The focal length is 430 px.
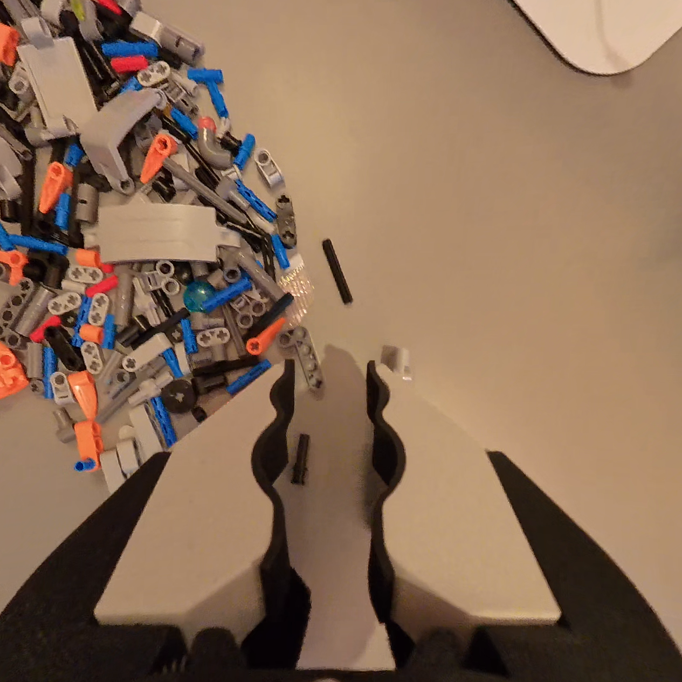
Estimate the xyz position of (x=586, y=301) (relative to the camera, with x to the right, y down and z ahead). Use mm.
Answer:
(118, -16, 219)

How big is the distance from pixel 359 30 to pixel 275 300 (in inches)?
5.27

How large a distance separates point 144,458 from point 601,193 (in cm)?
25.3

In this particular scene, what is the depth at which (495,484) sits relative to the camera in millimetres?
83

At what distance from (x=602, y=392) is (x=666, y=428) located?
3.6 cm

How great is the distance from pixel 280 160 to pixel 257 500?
0.601ft

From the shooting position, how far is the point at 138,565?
0.063 m

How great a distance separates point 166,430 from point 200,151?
12.9cm

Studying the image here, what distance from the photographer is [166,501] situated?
0.076m

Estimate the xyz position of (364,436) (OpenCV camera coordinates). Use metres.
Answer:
(0.011, 0.049, 0.206)

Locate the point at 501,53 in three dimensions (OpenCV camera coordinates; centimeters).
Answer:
(7.5, -13.1, 23.3)

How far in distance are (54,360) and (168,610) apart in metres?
0.183

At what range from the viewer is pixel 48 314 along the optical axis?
0.206 metres

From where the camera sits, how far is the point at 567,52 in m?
0.231

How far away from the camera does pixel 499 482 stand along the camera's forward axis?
0.274ft

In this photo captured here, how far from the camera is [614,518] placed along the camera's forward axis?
205mm

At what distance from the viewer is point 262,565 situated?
0.064 m

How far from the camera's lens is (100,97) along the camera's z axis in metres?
0.218
